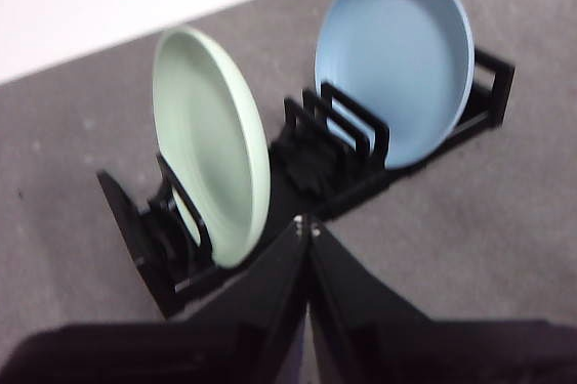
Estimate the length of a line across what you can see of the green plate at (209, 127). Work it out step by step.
Real size: about 18.7 cm
Opposite edges: (175, 29), (249, 252)
Apparent size = sqrt((249 - 175)^2 + (252 - 29)^2) = 235 px
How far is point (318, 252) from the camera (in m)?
0.11
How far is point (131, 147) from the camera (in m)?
0.56
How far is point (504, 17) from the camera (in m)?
0.69
